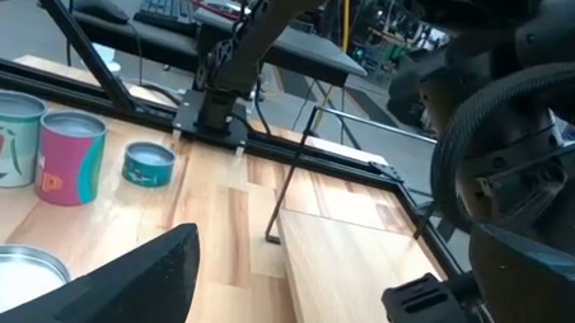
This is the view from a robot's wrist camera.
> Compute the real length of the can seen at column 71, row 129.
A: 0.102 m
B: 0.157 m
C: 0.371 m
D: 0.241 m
A: 0.102 m
